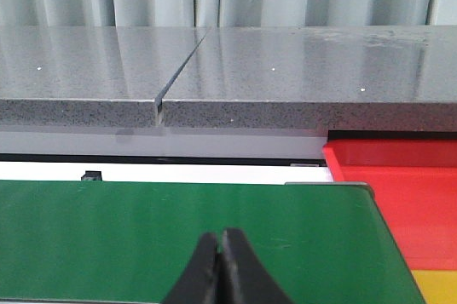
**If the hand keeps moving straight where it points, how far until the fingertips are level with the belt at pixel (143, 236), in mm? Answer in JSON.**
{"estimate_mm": 180}

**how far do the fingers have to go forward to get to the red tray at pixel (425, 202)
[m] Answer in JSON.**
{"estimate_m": 0.34}

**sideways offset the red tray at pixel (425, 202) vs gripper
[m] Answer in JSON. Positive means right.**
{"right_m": 0.23}

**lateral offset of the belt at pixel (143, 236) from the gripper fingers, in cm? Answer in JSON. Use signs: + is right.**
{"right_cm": -6}

